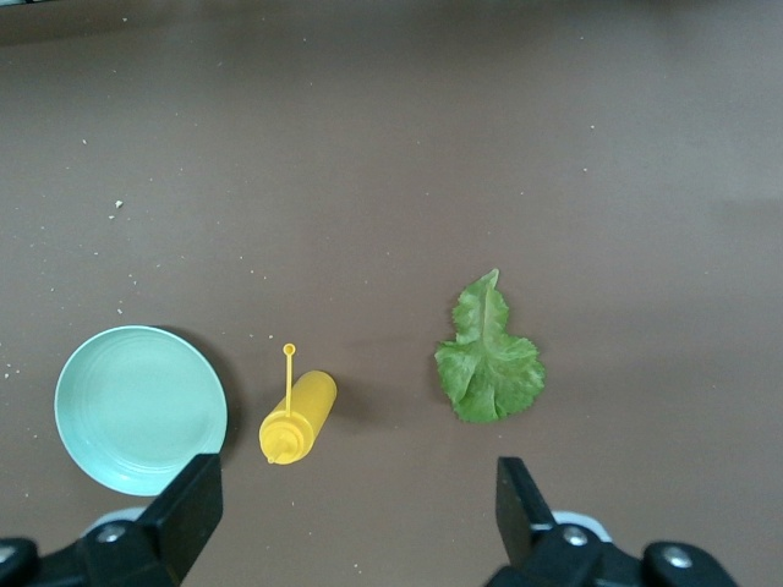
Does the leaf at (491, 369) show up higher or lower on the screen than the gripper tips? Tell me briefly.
The leaf at (491, 369) is higher in the image.
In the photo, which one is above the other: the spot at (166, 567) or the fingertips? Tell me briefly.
The fingertips appear above the spot at (166, 567) in the photo.
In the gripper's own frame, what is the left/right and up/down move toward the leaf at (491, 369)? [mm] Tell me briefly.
Go 122 millimetres right and 65 millimetres down.
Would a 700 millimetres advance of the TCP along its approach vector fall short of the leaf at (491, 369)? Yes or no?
No.
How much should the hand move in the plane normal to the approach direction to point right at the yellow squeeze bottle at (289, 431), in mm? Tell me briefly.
Move the gripper 75 millimetres left and 79 millimetres down.
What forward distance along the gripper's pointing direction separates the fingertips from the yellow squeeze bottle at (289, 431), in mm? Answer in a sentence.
The along-axis distance from the fingertips to the yellow squeeze bottle at (289, 431) works out to 223 millimetres.
